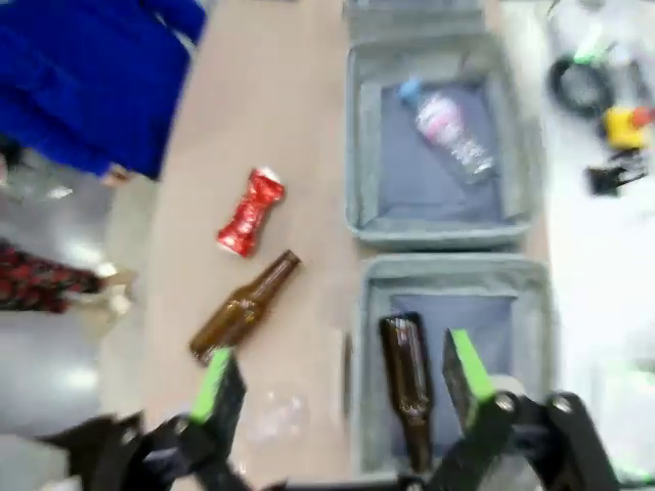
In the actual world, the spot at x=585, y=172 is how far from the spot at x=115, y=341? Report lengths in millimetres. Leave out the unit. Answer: 1895
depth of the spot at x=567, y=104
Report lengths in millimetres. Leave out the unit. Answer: 580
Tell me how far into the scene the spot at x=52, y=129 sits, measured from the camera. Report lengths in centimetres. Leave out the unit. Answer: 56.6
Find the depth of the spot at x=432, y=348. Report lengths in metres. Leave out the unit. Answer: 0.438
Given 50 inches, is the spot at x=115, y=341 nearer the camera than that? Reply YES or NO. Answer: NO
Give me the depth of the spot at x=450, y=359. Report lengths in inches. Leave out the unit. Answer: 5.1
